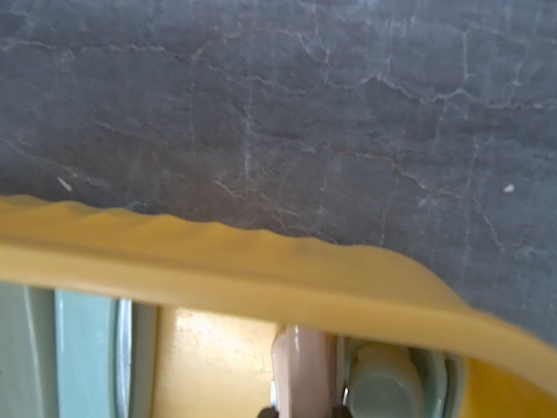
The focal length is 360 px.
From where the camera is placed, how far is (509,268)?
116 mm

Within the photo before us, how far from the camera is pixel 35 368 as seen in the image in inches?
4.56

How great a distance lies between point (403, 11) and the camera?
0.103 meters

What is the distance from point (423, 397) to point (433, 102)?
0.272ft

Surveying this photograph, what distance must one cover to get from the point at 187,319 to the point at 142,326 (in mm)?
16

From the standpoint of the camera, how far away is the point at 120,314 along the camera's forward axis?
0.111 meters

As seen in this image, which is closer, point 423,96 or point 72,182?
point 423,96

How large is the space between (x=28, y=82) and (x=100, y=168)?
3.5cm

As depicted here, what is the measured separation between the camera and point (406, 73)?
107mm

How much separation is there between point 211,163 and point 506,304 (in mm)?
110

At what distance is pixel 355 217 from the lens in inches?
4.68

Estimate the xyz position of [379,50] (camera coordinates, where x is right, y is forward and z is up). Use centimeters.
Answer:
(3.2, 10.6, 4.7)

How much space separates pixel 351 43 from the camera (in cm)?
10.7

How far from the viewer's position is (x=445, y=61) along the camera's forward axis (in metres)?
0.104

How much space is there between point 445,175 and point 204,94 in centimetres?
8.3

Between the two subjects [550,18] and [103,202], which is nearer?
[550,18]

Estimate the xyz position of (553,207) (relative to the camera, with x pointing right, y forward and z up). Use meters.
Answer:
(0.091, 0.110, 0.000)

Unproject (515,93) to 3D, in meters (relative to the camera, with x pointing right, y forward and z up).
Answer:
(0.075, 0.104, 0.034)

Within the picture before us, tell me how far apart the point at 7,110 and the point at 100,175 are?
36mm

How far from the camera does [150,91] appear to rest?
0.118 metres
